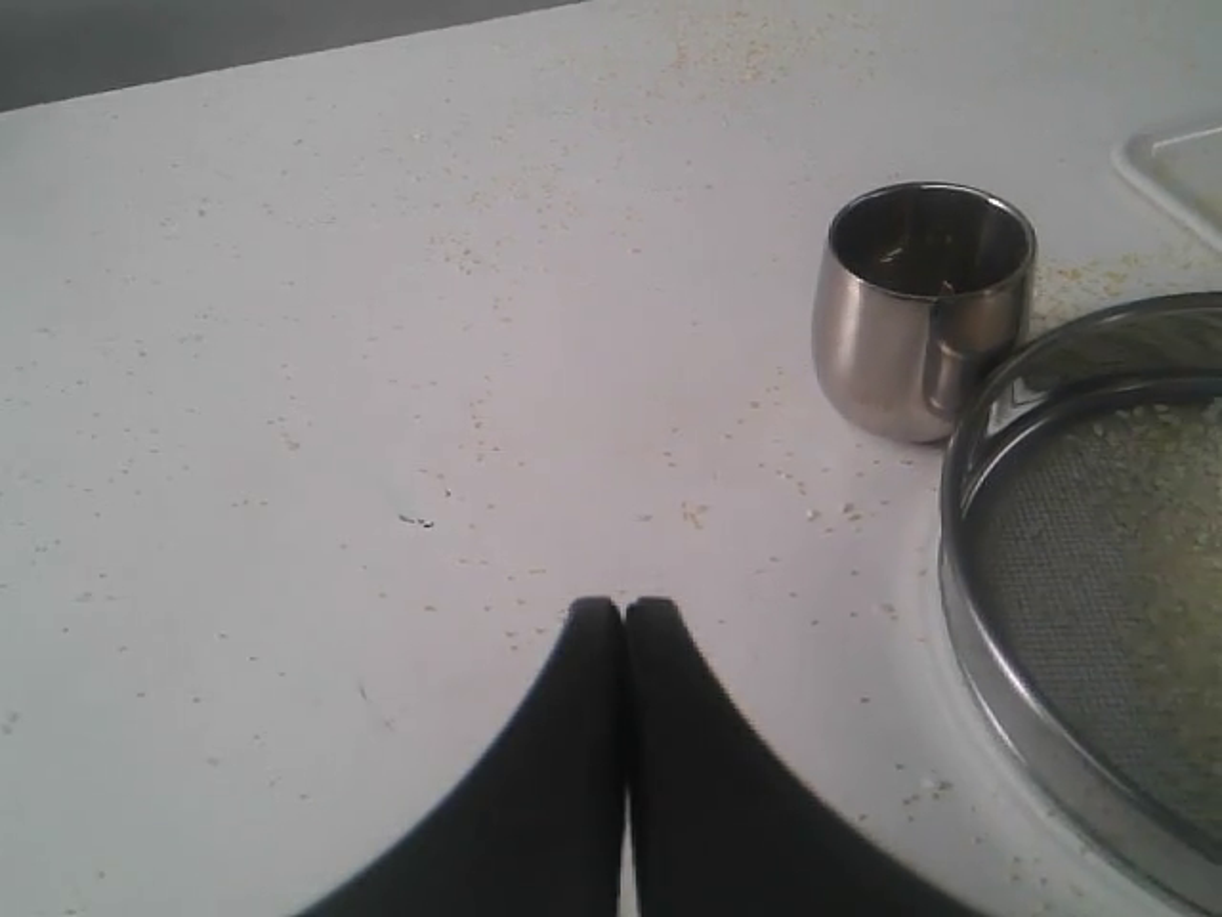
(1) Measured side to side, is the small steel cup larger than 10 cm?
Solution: no
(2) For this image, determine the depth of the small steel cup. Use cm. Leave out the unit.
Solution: 30.6
